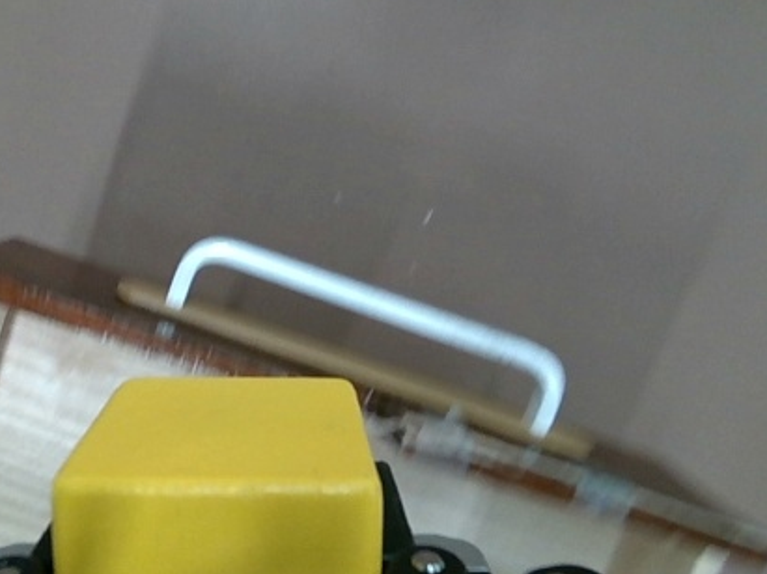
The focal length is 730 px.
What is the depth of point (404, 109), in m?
0.420
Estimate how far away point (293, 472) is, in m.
0.108
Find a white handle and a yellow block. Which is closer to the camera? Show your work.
White handle: pixel (461, 334), depth ≈ 29.3 cm
Yellow block: pixel (217, 502), depth ≈ 10.4 cm
Depths: 10.4 < 29.3
Closer to the camera: yellow block
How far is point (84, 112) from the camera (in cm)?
42.4
